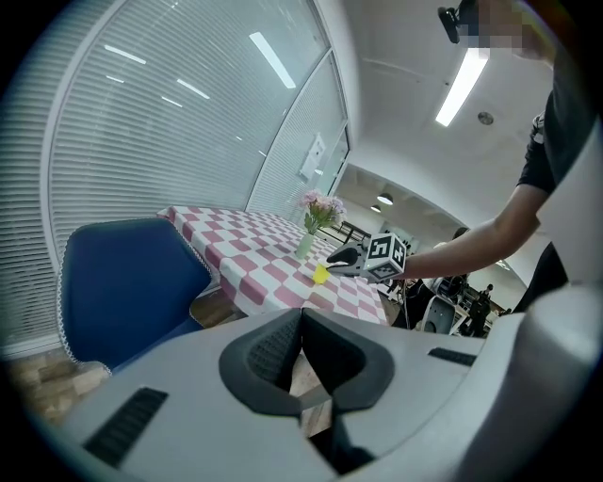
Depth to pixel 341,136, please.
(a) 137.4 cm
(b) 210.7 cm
b
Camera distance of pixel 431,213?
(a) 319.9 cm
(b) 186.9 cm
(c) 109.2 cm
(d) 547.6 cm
a
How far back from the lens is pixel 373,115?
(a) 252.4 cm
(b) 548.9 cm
a
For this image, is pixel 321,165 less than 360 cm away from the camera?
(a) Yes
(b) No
a
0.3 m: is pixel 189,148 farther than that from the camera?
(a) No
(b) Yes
b
